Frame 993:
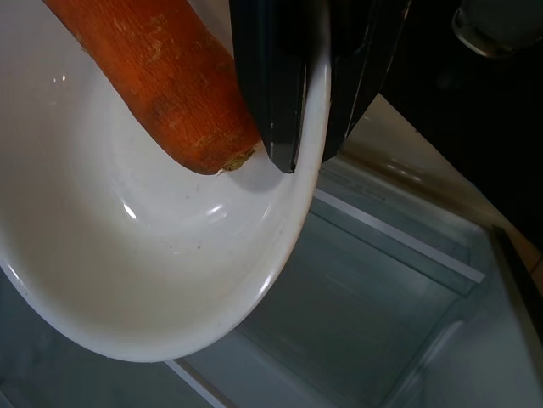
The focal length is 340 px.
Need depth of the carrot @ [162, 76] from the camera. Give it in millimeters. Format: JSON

{"result_mm": 101}

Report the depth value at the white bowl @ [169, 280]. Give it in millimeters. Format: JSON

{"result_mm": 135}

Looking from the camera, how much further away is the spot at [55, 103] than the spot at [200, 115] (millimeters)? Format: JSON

{"result_mm": 48}

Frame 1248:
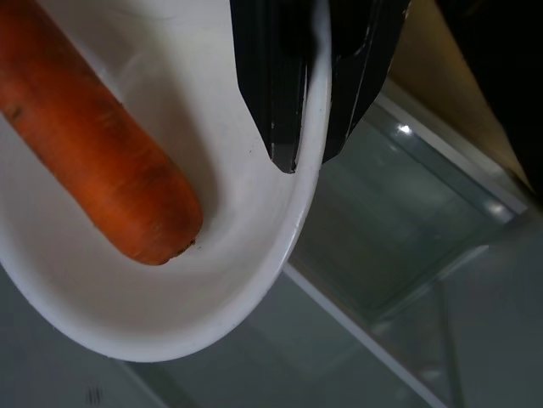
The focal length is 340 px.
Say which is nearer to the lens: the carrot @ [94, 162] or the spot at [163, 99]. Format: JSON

{"result": "carrot @ [94, 162]"}

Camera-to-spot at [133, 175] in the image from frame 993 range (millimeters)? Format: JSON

{"result_mm": 157}

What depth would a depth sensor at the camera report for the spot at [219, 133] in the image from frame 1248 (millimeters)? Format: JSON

{"result_mm": 135}

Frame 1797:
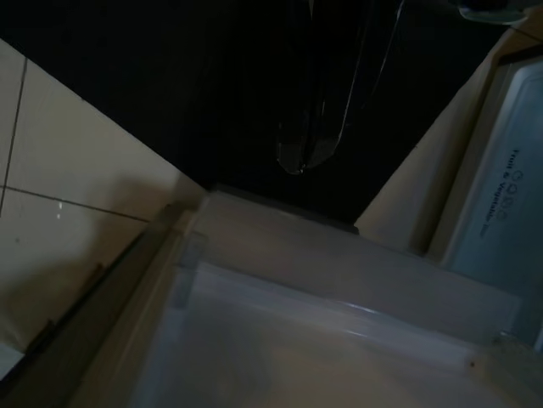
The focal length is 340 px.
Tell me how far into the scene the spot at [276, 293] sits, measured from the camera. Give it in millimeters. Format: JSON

{"result_mm": 397}

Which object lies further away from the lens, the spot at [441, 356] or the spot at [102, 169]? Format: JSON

{"result": "spot at [102, 169]"}

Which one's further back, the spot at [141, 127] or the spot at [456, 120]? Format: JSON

{"result": "spot at [456, 120]"}

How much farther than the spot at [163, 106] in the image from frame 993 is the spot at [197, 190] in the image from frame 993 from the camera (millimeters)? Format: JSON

{"result_mm": 39}

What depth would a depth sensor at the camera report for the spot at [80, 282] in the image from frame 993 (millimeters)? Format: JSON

{"result_mm": 131}

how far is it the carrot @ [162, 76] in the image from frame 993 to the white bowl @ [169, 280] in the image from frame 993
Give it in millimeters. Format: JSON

{"result_mm": 77}

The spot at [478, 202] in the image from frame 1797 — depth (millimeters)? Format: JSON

{"result_mm": 680}

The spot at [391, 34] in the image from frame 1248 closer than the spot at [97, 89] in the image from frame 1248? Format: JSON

{"result": true}

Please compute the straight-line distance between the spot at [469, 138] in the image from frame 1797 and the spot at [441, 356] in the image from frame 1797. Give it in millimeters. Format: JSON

{"result_mm": 513}

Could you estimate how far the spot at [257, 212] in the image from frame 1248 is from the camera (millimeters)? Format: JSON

{"result_mm": 122}

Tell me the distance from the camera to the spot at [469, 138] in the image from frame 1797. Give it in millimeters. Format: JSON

{"result_mm": 741}

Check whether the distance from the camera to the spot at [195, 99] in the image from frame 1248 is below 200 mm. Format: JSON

{"result": true}

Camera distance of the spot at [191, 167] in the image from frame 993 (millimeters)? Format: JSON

{"result_mm": 120}

